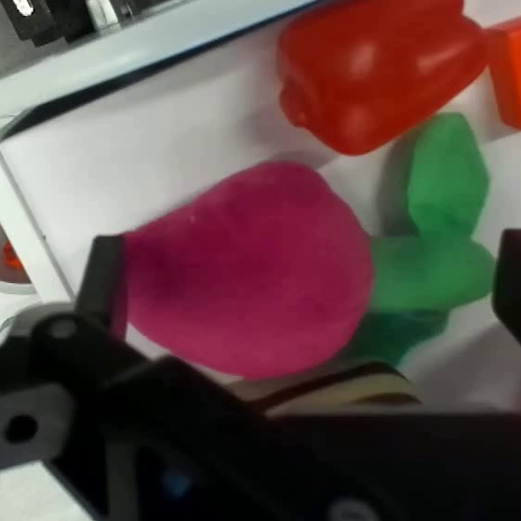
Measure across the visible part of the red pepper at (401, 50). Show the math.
Physical size ≈ 4.8 cm
Endpoints: (283, 108), (468, 18)
Apparent size = sqrt((468 - 283)^2 + (108 - 18)^2) = 206 px
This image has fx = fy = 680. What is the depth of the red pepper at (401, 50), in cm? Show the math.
Distance from the camera = focal length * physical size / apparent size = 680 * 4.8 / 206 = 15.8 cm
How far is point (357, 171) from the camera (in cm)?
20.2
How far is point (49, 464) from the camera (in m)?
0.116
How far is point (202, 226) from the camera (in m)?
0.171
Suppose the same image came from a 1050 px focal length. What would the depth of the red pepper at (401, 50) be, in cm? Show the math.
Distance from the camera = focal length * physical size / apparent size = 1050 * 4.8 / 206 = 24.5 cm
